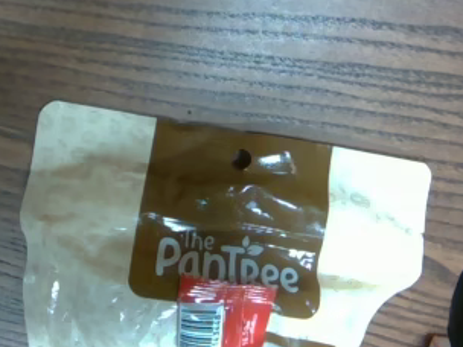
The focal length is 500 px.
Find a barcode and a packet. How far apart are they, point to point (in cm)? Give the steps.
Barcode: pixel (200, 315), depth ≈ 17.2 cm
Packet: pixel (166, 198), depth ≈ 18.1 cm
Difference in the image plane ≈ 4.1 cm
Depth difference = 18.1 - 17.2 = 0.9 cm
Distance = √(difference in the image plane² + depth difference²) = √(4.1² + 0.9²) = 4.2 cm
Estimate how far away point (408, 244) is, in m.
0.193
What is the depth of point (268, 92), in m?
0.191
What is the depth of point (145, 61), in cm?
18.6
